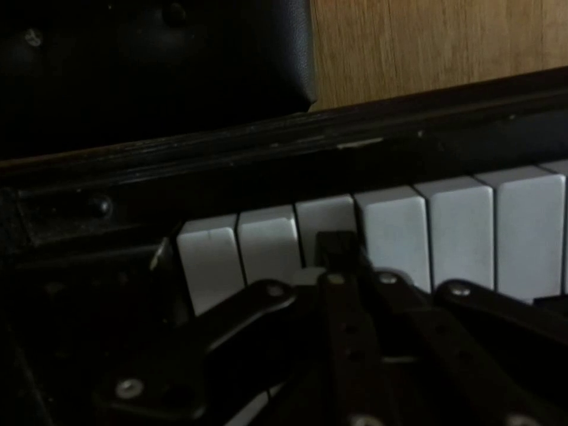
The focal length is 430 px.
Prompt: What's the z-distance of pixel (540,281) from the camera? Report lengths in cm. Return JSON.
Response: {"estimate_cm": 17.0}

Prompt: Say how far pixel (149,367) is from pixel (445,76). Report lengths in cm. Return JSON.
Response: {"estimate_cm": 90.6}

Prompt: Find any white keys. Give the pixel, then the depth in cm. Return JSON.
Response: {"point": [465, 238], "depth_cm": 16.4}

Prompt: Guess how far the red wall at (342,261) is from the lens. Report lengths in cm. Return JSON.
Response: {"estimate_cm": null}

